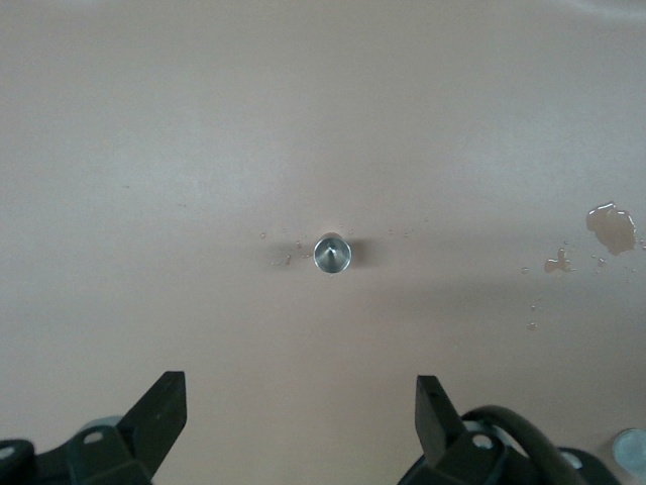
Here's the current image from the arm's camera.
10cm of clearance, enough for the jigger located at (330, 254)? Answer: yes
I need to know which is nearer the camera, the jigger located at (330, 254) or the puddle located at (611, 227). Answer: jigger
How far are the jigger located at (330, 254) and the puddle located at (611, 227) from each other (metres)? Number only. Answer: 0.458
